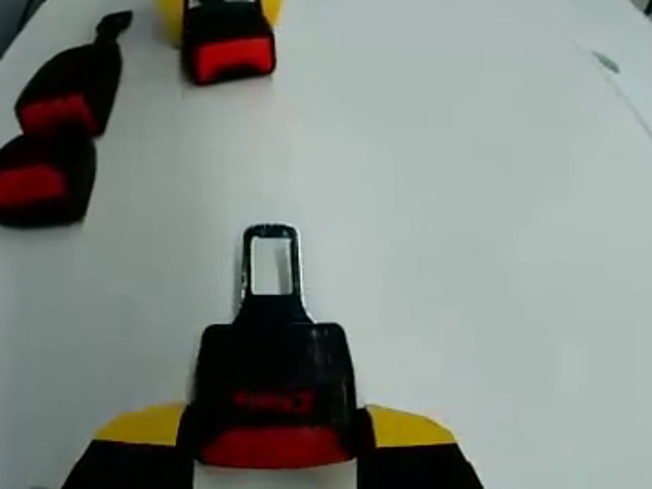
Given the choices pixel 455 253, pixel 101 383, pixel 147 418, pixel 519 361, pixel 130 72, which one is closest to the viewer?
pixel 147 418

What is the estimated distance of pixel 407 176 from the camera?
0.195m

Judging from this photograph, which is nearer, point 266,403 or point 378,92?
point 266,403

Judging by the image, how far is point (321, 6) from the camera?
11.08 inches

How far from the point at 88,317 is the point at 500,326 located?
0.177 m

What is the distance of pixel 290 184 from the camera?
0.600ft

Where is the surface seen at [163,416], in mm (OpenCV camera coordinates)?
(-41, 47, 89)

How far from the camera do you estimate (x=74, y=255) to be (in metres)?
0.148

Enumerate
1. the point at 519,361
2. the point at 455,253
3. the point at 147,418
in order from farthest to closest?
the point at 455,253
the point at 519,361
the point at 147,418

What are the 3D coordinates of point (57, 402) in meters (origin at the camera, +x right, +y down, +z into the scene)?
(-0.102, 0.065, 0.117)

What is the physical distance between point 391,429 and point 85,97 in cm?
19.4

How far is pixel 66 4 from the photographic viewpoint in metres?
0.266

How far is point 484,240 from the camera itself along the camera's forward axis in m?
0.182

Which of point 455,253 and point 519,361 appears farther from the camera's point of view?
point 455,253

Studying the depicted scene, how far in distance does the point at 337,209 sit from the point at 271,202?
3.1 cm

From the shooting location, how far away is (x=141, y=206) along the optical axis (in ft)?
0.545

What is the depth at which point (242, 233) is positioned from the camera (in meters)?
0.166

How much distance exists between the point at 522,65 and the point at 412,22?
0.103 m

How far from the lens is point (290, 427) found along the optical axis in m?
0.101

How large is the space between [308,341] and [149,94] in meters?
0.179

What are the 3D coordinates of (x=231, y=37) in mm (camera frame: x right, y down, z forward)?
(-50, -116, 191)

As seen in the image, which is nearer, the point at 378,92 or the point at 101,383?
the point at 101,383

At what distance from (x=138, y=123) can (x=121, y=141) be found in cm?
1.6
